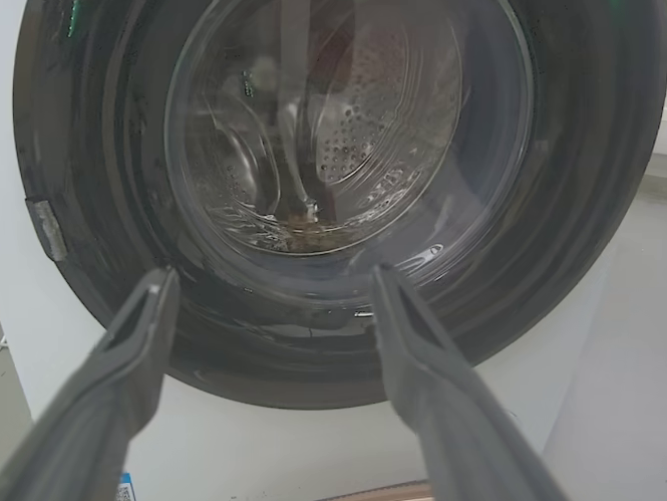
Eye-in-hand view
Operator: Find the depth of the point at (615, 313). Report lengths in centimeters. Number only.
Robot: 98.6
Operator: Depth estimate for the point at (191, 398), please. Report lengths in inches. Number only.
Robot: 19.6
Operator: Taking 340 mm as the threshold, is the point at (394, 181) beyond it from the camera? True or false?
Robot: True.
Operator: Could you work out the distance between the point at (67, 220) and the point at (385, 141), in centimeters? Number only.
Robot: 27.7
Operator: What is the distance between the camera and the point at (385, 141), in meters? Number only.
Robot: 0.456
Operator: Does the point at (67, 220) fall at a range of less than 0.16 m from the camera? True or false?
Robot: False.
